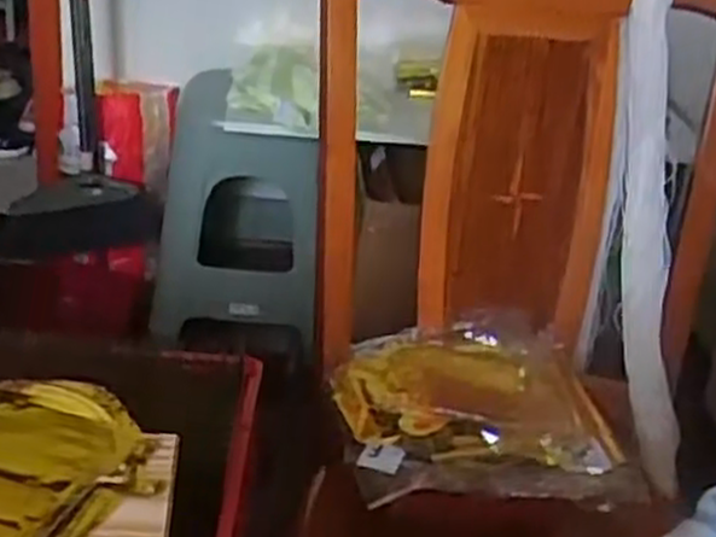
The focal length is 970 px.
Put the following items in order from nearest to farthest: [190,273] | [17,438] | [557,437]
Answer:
1. [17,438]
2. [557,437]
3. [190,273]

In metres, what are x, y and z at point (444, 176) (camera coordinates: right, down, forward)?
(0.097, -0.103, 1.095)

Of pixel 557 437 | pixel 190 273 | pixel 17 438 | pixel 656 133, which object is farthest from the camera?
pixel 190 273

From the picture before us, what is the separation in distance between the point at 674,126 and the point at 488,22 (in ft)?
0.831

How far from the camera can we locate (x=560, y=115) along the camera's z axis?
110.3 centimetres

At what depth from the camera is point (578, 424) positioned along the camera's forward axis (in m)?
0.979

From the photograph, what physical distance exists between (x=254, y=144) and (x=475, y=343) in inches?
37.17

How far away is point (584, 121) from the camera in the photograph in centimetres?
111.6

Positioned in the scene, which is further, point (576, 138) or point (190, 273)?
point (190, 273)

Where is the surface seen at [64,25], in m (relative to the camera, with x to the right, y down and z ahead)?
(-0.591, -0.489, 1.915)

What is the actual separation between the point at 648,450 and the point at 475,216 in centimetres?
31.5

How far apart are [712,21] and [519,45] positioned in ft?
0.715

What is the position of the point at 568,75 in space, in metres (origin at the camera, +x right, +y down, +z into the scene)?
(0.234, -0.215, 1.088)

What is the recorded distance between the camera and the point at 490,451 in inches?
35.38

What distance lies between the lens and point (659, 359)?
1096mm

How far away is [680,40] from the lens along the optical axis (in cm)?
108.4

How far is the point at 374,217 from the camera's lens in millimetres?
2003

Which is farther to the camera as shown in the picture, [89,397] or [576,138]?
[576,138]

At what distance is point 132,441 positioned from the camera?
49.2 cm

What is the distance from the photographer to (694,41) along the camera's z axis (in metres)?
1.088

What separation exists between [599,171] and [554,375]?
0.826 feet

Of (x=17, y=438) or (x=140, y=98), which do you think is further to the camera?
(x=140, y=98)

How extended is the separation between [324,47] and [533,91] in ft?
0.778
